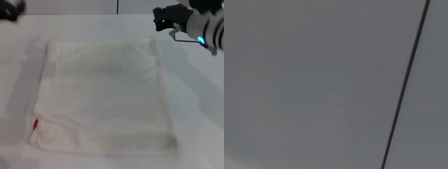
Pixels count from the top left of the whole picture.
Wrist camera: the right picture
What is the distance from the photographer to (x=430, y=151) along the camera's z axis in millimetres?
359

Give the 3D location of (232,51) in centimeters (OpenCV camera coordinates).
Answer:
(-13.8, -4.4, 46.4)

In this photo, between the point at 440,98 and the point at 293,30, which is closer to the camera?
the point at 440,98

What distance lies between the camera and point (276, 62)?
1.412 feet

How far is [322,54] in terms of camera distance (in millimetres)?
391

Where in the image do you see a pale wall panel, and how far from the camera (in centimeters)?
(297,65), 41.5 centimeters

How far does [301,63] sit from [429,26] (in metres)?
0.161

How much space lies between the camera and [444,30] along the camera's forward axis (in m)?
0.314

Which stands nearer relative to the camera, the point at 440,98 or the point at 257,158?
the point at 440,98

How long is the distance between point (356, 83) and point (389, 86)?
0.039 meters

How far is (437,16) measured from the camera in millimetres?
314

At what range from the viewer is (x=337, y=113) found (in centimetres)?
40.5

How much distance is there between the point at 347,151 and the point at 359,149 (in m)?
0.016

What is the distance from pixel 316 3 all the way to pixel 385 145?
0.175 metres

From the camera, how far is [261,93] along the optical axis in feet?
1.511

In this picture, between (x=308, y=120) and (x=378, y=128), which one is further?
(x=308, y=120)

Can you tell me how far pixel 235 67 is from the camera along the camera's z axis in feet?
1.542

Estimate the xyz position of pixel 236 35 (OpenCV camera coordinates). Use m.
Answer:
(-0.129, -0.063, 0.451)
